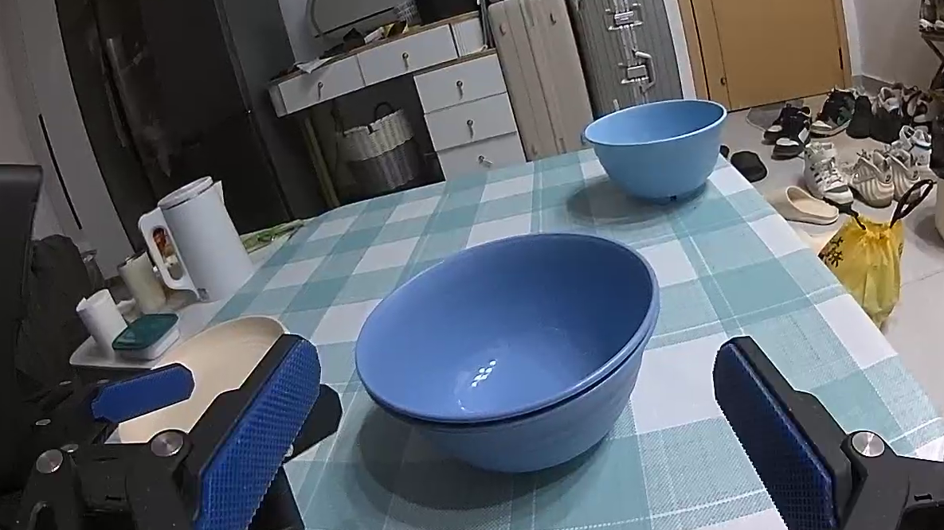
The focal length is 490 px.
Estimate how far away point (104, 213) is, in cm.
218.5
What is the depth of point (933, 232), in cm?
93.9
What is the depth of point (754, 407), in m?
0.089
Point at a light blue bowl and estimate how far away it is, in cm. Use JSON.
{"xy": [660, 152], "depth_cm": 47.3}
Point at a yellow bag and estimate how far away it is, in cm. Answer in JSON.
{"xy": [863, 252], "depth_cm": 73.4}
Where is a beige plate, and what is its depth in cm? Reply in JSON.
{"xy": [221, 356], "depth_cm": 42.0}
